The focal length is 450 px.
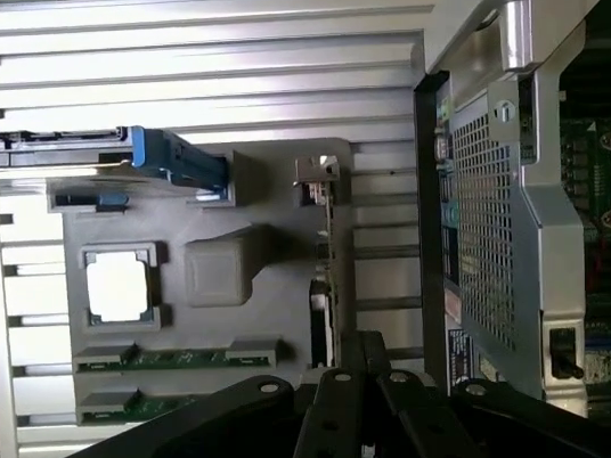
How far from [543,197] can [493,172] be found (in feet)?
0.135

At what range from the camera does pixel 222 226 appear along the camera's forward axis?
0.340 metres

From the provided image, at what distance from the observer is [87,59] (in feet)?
1.144

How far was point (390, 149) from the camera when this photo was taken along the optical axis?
1.106 feet

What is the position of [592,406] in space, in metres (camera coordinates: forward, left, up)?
(0.317, -0.210, -0.130)

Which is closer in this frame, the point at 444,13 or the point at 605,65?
the point at 444,13

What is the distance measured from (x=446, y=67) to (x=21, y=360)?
0.381 meters

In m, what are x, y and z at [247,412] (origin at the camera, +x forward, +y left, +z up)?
(0.096, 0.012, -0.039)

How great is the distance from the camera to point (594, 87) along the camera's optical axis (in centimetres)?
30.2

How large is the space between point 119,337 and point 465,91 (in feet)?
0.994

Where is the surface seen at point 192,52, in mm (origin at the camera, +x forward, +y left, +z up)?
(344, 86, 135)

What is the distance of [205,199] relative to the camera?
1.026 feet

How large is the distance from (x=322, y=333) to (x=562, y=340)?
0.132 m

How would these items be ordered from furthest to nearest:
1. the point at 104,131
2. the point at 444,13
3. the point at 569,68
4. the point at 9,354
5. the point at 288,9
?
the point at 9,354
the point at 288,9
the point at 569,68
the point at 444,13
the point at 104,131

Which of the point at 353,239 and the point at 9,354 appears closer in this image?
the point at 353,239

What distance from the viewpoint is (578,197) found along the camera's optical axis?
30.8 centimetres

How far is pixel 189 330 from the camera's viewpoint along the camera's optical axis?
13.62 inches

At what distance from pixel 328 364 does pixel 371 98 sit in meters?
0.196

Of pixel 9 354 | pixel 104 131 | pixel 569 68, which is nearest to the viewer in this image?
pixel 104 131

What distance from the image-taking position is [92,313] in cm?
33.8

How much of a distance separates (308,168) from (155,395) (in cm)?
23.9

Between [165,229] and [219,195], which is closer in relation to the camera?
[219,195]

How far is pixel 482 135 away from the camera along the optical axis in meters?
0.225
